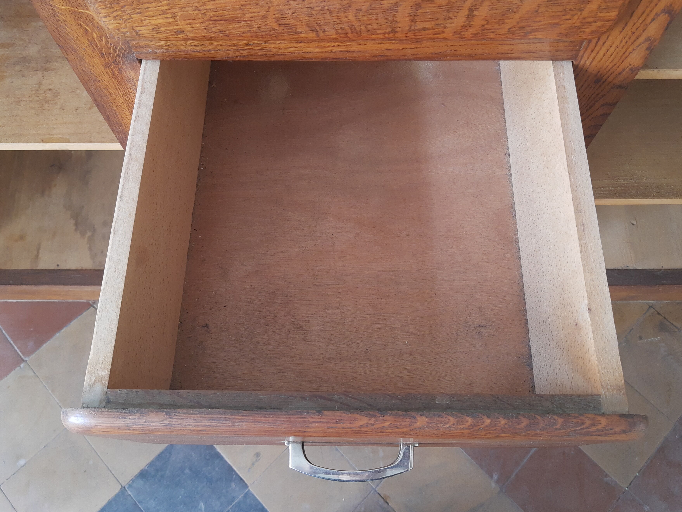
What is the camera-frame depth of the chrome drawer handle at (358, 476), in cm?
48.3
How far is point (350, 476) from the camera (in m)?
0.474
